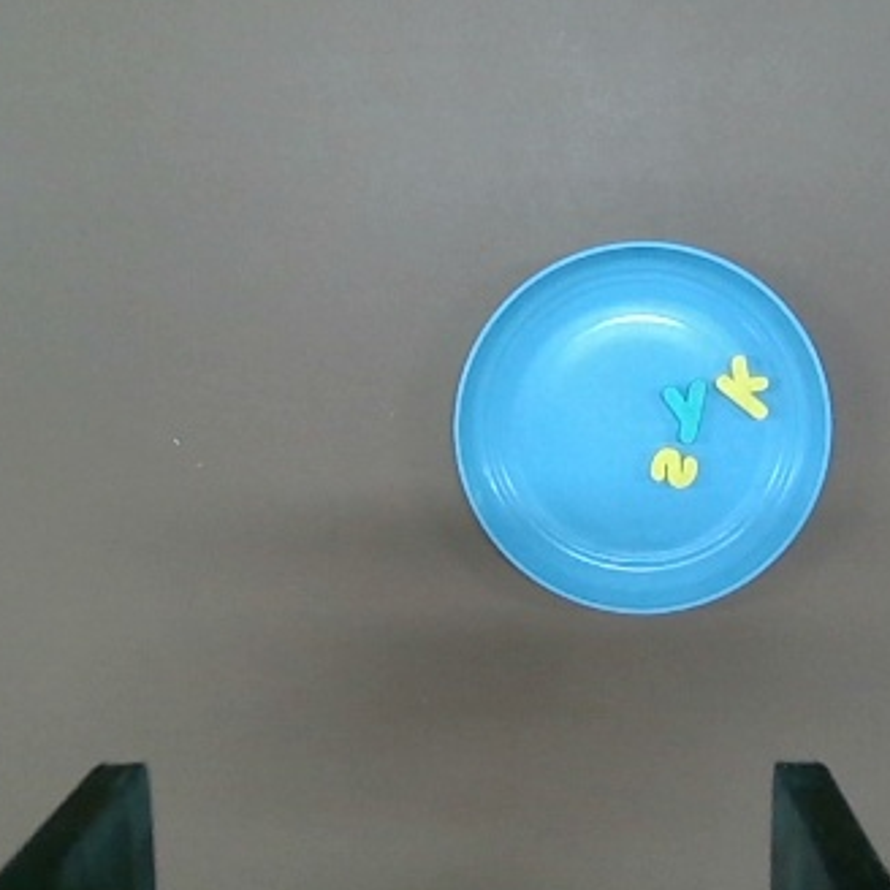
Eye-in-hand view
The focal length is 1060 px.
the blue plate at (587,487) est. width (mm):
198
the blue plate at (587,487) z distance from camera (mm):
574
